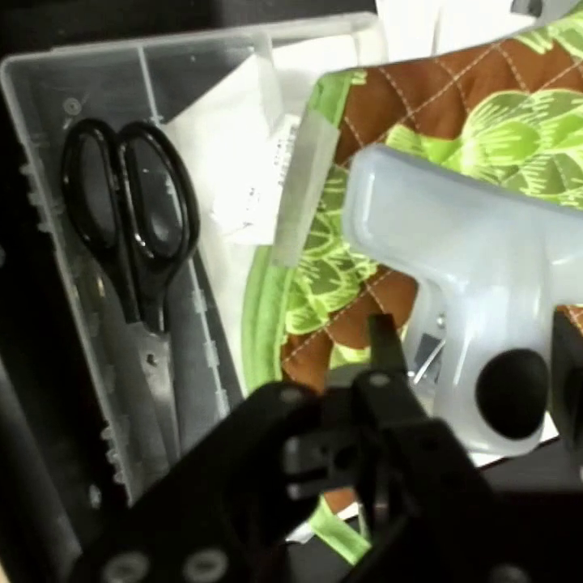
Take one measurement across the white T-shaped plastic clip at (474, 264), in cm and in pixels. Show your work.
Physical span ≈ 6.0 cm
Edges: (433, 397), (498, 187)
Apparent span = √((498 − 433)² + (397 − 187)²) = 220 px
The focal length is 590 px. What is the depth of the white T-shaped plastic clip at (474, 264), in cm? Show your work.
Distance from the camera = focal length × physical span ÷ apparent span = 590 × 6.0 ÷ 220 = 16.1 cm
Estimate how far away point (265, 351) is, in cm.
20.2
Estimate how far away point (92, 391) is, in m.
0.23
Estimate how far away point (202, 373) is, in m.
0.24
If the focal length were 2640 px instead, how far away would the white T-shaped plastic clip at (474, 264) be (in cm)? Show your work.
Distance from the camera = focal length × physical span ÷ apparent span = 2640 × 6.0 ÷ 220 = 72.0 cm
